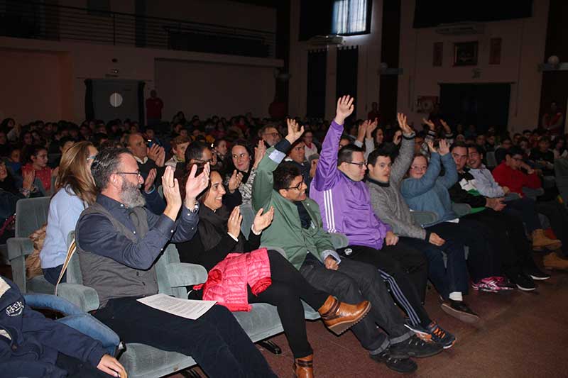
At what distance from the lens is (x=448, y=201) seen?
15.9 ft

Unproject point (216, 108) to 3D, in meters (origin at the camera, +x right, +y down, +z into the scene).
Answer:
(-2.46, -2.93, 18.22)

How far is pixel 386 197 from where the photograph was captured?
4.18 m

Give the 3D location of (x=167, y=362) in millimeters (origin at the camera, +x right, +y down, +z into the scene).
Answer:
(-569, 850, 2467)

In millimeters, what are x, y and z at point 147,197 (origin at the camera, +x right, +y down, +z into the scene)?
(-1074, 67, 3951)

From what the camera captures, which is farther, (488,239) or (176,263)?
(488,239)

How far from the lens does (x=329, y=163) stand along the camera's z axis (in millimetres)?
3791

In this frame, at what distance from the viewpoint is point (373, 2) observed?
52.8 ft

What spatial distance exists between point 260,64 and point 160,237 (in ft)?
52.5

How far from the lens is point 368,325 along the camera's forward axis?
10.6 feet

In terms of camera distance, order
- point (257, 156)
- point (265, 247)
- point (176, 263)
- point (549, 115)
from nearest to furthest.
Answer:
point (176, 263) → point (265, 247) → point (257, 156) → point (549, 115)

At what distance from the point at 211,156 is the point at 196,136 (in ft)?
14.0

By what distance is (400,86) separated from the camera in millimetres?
15844

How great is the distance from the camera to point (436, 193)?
4.69 metres

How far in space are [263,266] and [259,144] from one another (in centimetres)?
170

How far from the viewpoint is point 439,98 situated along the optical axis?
1489 cm

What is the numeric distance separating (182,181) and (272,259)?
0.77 m

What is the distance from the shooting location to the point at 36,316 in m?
2.17

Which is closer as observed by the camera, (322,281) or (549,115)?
(322,281)

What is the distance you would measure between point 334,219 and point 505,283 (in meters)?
1.96

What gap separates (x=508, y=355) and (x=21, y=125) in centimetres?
1286

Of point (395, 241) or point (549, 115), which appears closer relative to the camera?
point (395, 241)

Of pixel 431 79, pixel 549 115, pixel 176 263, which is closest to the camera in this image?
pixel 176 263
